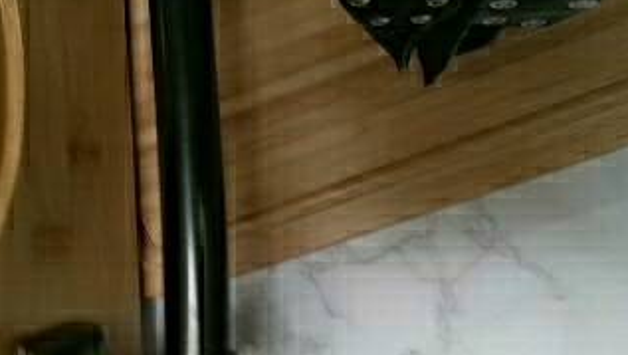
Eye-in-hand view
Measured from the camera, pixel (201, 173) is 7.9 in away.
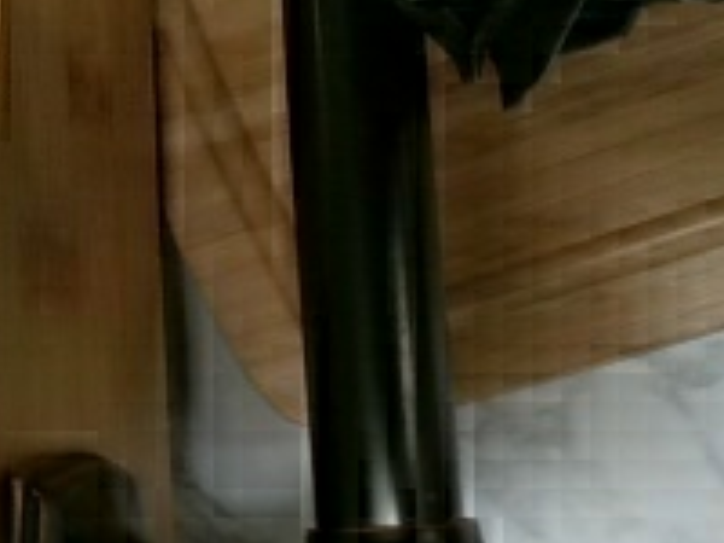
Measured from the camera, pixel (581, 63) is 9.5 in away.
